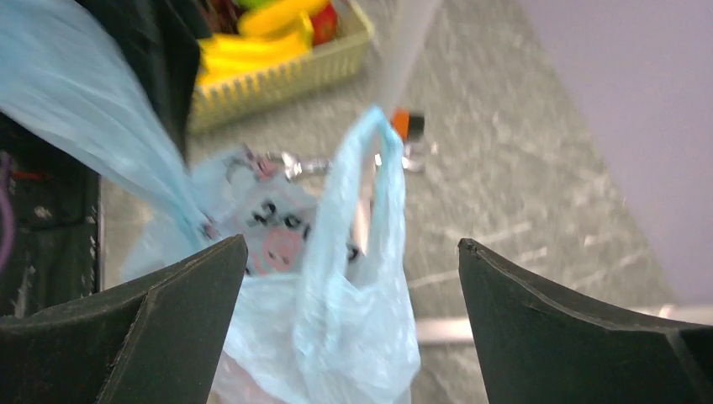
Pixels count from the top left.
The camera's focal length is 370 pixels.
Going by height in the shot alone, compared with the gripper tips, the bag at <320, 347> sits lower.
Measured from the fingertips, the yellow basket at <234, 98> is 15.3 inches away.
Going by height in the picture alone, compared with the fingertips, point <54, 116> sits higher.
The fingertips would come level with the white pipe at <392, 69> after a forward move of 7.0 inches.
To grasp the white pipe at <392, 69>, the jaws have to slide right.
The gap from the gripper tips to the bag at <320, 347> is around 3.9 inches.
